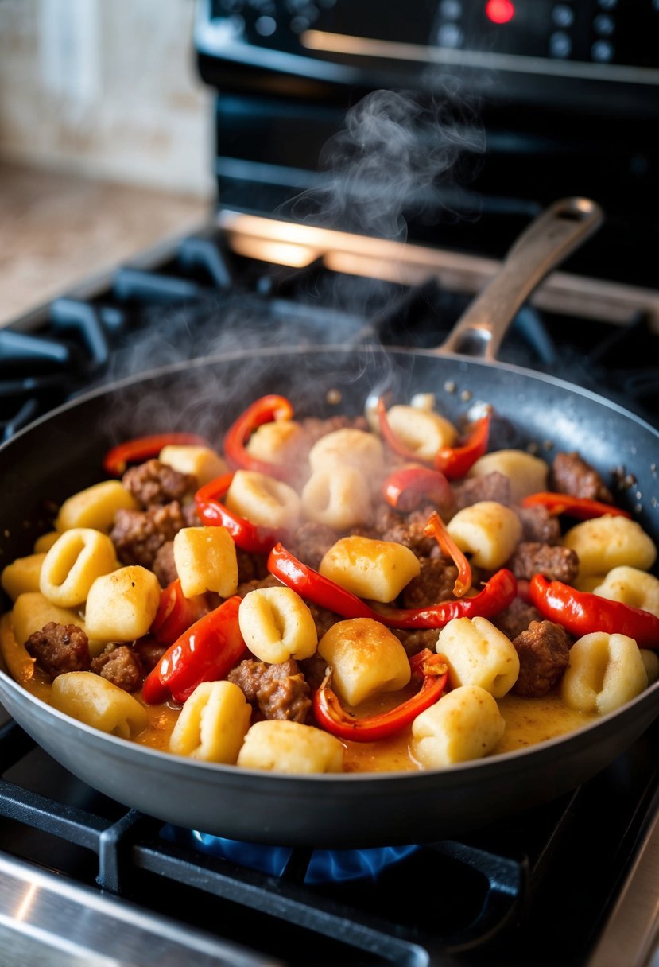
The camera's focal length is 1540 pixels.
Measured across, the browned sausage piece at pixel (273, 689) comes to 0.023 metres.
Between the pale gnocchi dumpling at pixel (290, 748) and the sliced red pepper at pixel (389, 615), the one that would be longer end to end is the sliced red pepper.
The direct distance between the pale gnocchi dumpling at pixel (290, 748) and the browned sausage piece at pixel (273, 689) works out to 0.044 metres.
